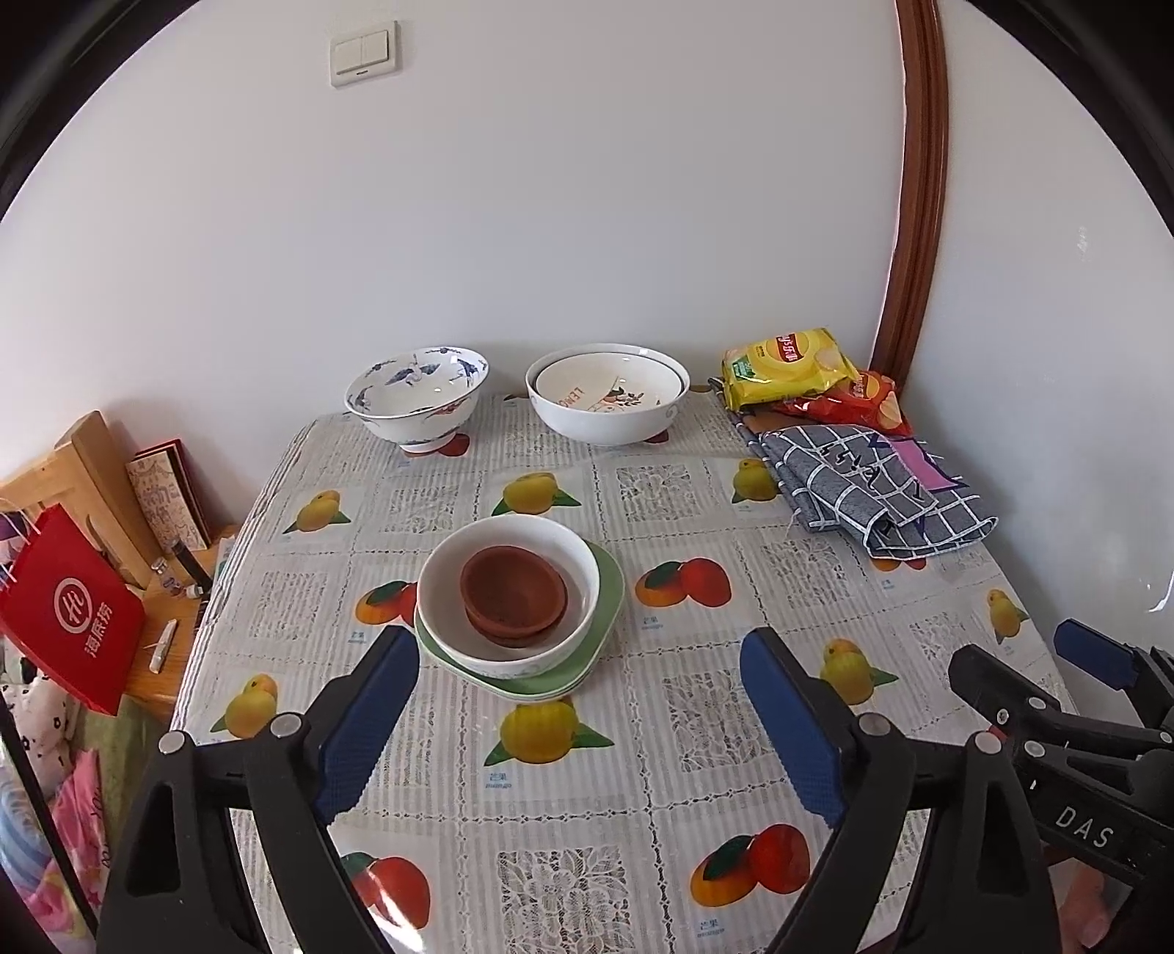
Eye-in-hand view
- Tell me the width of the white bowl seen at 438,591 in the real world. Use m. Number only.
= 0.122
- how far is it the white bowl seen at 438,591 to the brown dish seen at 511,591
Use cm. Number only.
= 5.1
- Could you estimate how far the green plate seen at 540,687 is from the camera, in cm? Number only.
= 27.2
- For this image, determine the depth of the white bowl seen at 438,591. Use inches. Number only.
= 11.7
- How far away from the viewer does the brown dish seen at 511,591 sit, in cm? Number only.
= 30.8
